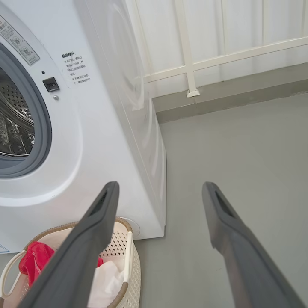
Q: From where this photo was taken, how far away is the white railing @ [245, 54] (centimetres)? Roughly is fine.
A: About 125 centimetres
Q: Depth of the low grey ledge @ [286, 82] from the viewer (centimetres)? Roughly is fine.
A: About 115 centimetres
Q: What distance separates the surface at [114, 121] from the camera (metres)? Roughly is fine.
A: About 0.40 metres
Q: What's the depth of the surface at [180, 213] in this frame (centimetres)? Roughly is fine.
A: About 68 centimetres
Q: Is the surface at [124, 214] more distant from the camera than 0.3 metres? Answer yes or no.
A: Yes
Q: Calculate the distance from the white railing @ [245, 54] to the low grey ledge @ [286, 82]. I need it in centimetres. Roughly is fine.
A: About 28 centimetres
